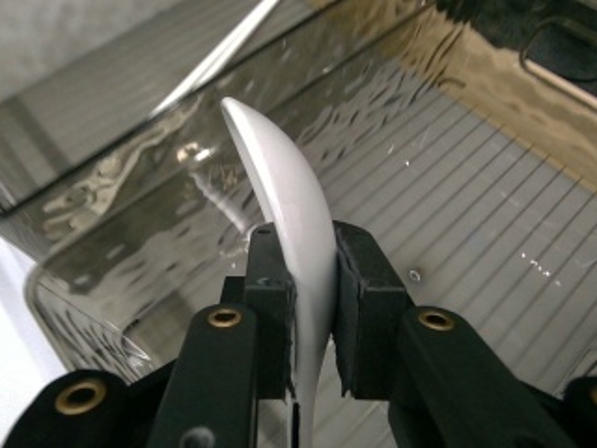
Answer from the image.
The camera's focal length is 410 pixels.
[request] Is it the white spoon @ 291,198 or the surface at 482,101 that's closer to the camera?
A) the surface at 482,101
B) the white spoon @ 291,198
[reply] B) the white spoon @ 291,198
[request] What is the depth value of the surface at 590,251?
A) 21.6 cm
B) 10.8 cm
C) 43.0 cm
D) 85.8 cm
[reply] A) 21.6 cm
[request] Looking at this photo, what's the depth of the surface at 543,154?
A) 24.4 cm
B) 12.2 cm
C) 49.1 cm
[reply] A) 24.4 cm
